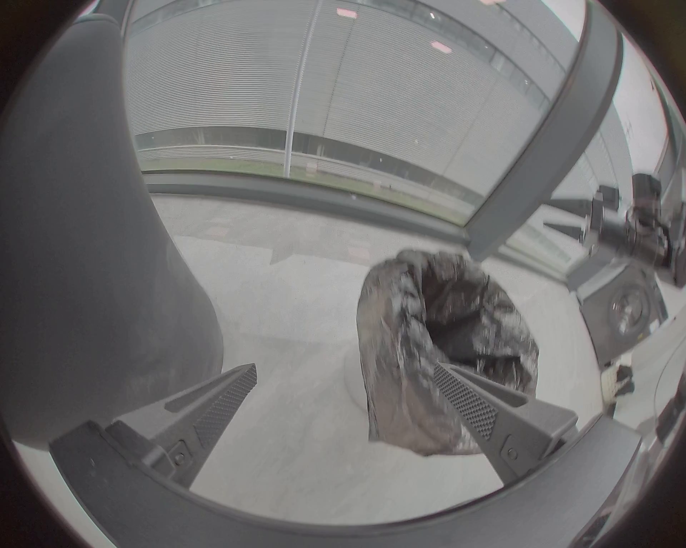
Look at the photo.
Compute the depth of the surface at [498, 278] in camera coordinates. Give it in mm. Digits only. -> 655
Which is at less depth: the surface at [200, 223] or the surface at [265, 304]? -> surface at [265, 304]
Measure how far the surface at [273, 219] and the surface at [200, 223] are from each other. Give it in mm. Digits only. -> 220
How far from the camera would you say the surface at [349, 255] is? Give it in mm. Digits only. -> 506
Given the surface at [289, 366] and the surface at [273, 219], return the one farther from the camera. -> surface at [273, 219]
